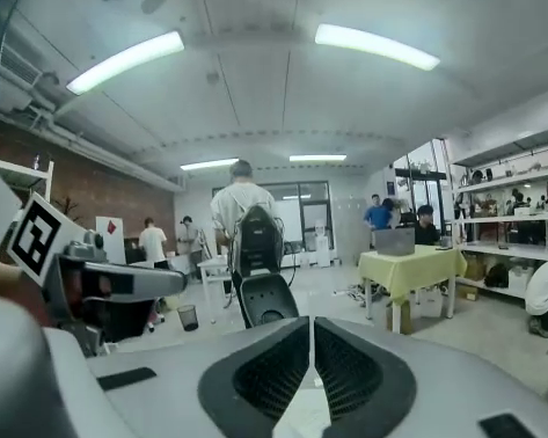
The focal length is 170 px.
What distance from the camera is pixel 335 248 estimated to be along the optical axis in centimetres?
455.9

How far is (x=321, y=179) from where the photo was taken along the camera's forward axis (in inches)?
192.82

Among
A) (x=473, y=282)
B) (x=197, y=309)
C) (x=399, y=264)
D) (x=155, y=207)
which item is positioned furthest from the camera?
(x=155, y=207)

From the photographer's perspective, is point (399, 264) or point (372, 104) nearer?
point (399, 264)

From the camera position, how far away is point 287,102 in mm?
2244

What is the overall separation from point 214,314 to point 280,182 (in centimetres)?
377.2

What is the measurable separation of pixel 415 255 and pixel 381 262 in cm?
30.2

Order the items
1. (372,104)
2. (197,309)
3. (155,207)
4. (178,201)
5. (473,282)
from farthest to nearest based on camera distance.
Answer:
(178,201), (155,207), (197,309), (372,104), (473,282)

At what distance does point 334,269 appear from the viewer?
155.85 inches

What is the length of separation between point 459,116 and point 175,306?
18.101ft

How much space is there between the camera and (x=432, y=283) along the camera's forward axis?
102.3 cm

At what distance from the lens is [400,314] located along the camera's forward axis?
107.8 centimetres

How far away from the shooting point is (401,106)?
1.958 m

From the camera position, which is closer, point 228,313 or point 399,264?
point 399,264

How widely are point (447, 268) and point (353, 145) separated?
3039 mm

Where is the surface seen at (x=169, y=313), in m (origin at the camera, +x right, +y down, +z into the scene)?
(-1.709, 1.423, 2.454)

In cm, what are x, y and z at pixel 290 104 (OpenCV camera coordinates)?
(16.9, -161.8, 229.2)

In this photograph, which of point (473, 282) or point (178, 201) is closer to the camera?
point (473, 282)

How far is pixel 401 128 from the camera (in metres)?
2.535

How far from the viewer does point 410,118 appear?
2.206m

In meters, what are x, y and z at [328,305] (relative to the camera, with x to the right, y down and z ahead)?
(0.716, 1.190, 2.149)

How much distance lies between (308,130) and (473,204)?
2848 millimetres

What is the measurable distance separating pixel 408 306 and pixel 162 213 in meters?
5.456
